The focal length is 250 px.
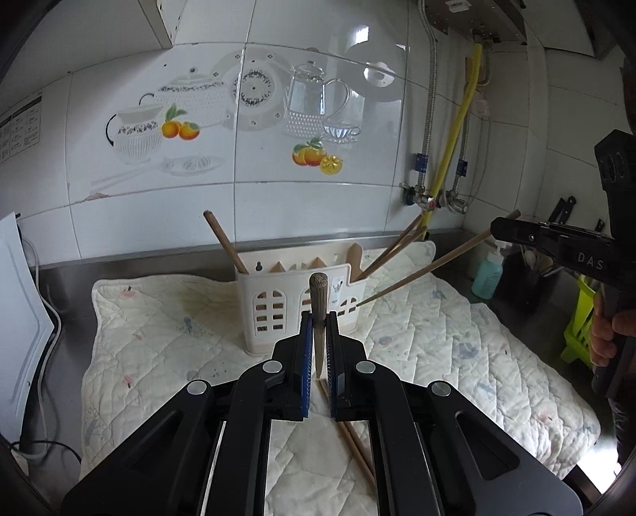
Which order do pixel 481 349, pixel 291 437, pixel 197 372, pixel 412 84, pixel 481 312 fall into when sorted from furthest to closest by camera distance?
1. pixel 481 312
2. pixel 412 84
3. pixel 481 349
4. pixel 197 372
5. pixel 291 437

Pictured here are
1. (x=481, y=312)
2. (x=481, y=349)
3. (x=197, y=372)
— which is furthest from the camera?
(x=481, y=312)

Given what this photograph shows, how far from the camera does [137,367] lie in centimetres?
26.0

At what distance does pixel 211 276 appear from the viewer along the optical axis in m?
0.404

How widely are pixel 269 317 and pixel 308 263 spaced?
10.4cm

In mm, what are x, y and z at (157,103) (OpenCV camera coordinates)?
(-254, -239, 263)

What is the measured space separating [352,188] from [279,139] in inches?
6.95

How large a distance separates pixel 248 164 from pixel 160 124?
17.1 cm

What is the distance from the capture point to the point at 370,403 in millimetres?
66

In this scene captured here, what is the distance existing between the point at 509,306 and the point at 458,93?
590mm

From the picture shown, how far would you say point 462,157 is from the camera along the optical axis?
1.648 feet

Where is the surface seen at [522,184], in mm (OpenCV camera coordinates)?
(539, -192, 468)

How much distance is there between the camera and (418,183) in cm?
49.6

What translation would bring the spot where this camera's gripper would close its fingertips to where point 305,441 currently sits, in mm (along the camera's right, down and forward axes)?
(-17, 178, 92)

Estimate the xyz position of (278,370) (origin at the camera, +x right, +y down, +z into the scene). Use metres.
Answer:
(-0.014, 0.038, 0.076)

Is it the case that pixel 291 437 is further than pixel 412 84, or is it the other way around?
pixel 412 84

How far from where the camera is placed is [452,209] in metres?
0.565

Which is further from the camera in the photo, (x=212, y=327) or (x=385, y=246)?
(x=385, y=246)

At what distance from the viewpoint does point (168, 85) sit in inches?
10.09

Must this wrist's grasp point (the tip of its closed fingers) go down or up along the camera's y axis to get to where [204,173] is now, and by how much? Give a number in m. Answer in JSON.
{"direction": "up", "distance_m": 0.171}

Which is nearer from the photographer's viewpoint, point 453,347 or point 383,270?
point 453,347

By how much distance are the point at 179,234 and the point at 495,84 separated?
2.927 ft

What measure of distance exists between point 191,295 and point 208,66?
39.1cm

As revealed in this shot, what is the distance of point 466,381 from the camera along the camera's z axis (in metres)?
0.301

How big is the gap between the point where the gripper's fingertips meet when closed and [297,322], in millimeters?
214

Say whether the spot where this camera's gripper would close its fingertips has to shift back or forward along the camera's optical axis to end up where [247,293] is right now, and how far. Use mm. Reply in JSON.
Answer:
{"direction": "forward", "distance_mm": 158}

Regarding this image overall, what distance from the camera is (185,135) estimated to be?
0.310 metres
